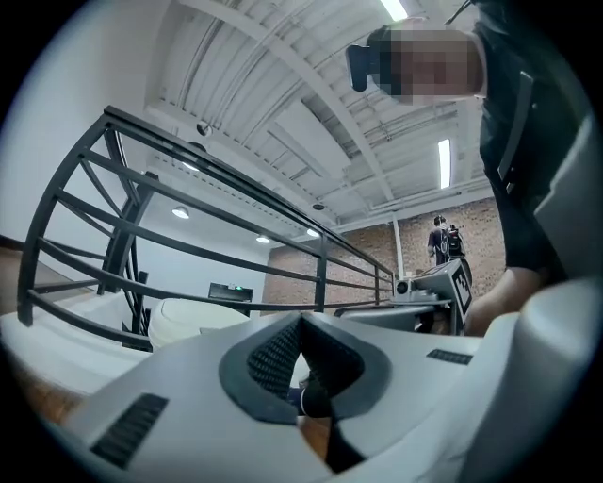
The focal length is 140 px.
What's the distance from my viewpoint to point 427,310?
approx. 109 millimetres

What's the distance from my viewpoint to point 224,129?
approx. 2173 millimetres

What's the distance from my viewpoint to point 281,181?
approx. 3191 millimetres

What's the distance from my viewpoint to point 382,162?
approx. 2511 millimetres

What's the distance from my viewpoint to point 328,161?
approx. 2432 millimetres

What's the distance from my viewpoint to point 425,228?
approx. 2858 millimetres

